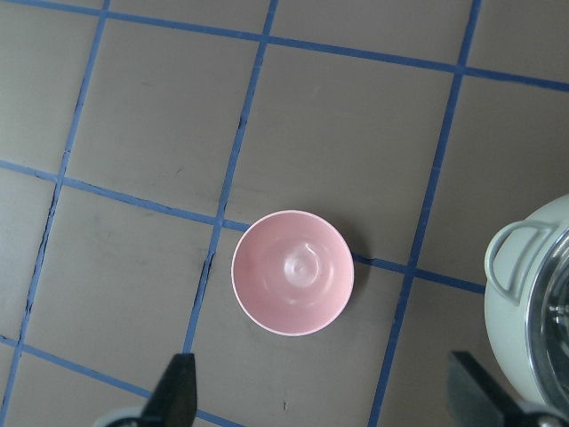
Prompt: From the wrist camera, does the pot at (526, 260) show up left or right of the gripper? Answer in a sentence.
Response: For alignment with the pot at (526, 260), the direction of travel is right.

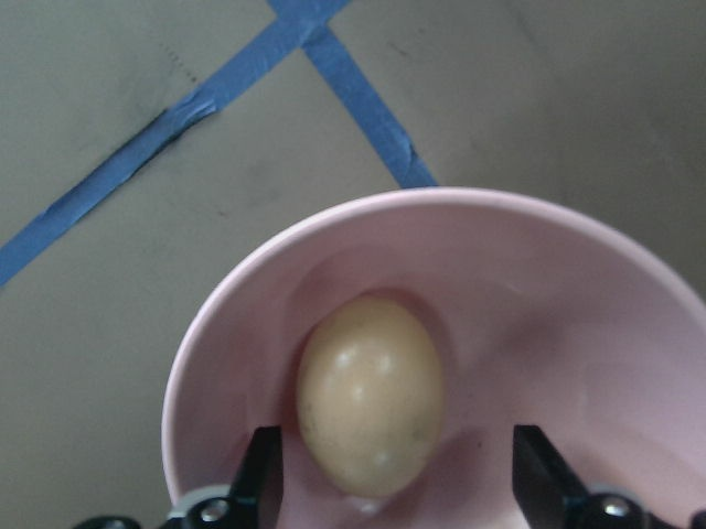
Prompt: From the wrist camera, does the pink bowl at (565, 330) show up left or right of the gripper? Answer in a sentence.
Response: For alignment with the pink bowl at (565, 330), the direction of travel is right.

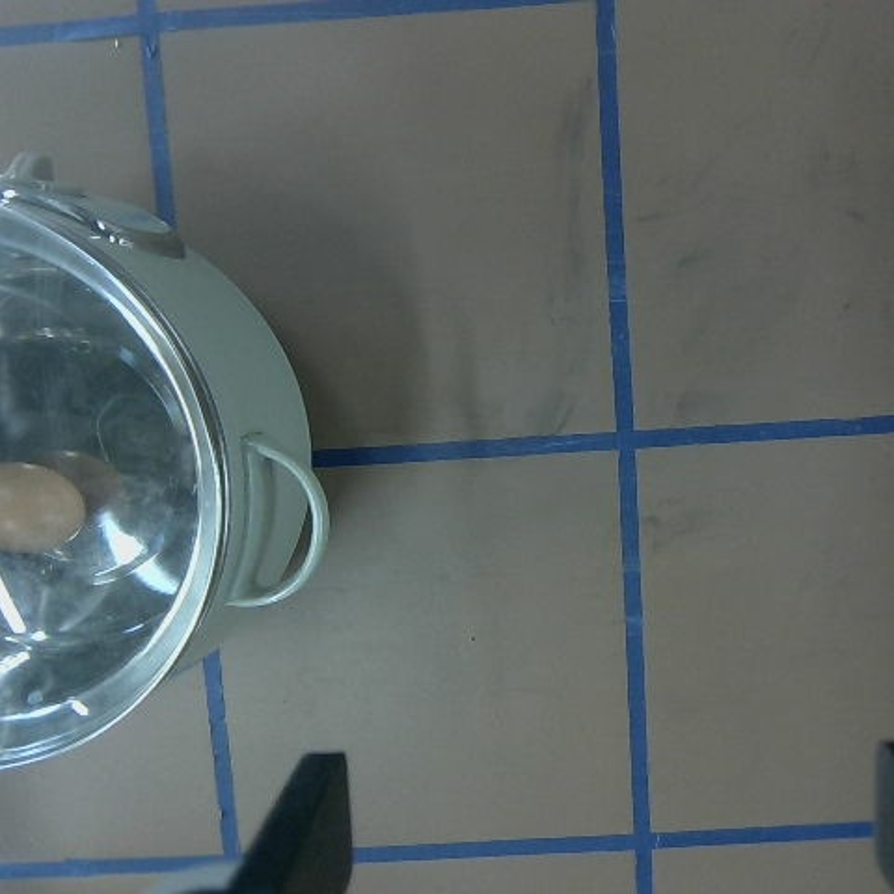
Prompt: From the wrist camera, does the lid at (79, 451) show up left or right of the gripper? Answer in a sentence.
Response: For alignment with the lid at (79, 451), the direction of travel is left.

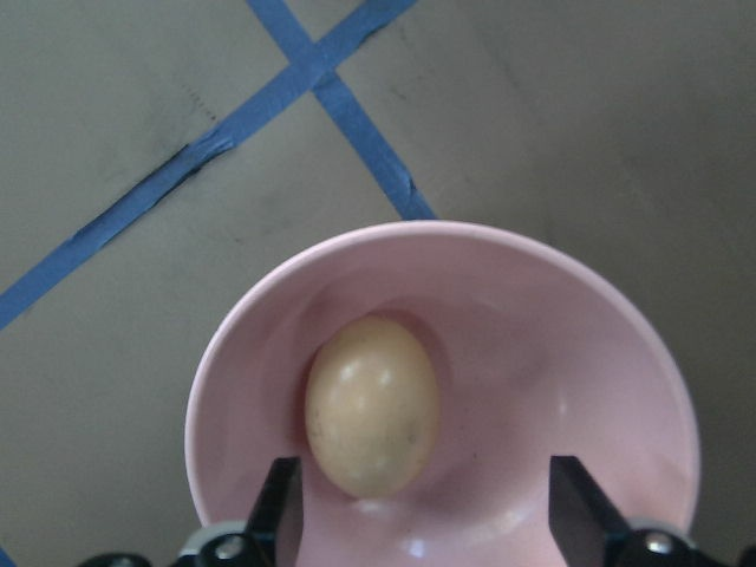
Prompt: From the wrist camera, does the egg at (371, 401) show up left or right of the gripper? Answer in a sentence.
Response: For alignment with the egg at (371, 401), the direction of travel is left.

